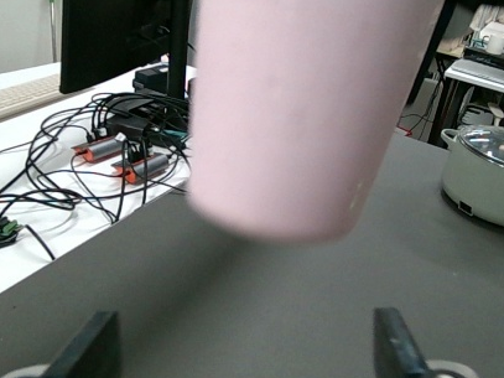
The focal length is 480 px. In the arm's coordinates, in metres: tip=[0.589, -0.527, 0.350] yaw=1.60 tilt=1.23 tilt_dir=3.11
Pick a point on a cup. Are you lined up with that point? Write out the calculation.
Cup: at (320, 14)
Spot straight below the gripper: (248, 344)
Gap right in the picture ≈ 0.004 m
Gap up in the picture ≈ 0.001 m
Picture right, in the arm's axes = (cos(yaw), sin(yaw)) = (cos(1.60), sin(1.60)) = (-0.029, 1.000)
Picture up, in the arm's axes = (-sin(yaw), cos(yaw)) = (-1.000, -0.029)
Move = gap right · picture right + gap up · picture up = 0.004 · (-0.029, 1.000) + 0.001 · (-1.000, -0.029) = (-0.001, 0.004) m
New position = tip + move = (0.589, -0.527) + (-0.001, 0.004) = (0.588, -0.523) m
Distance to move = √((-0.001)² + 0.004²) = 0.004 m
Lined up (within 0.02 m)? 0.004 < 0.02, so yes
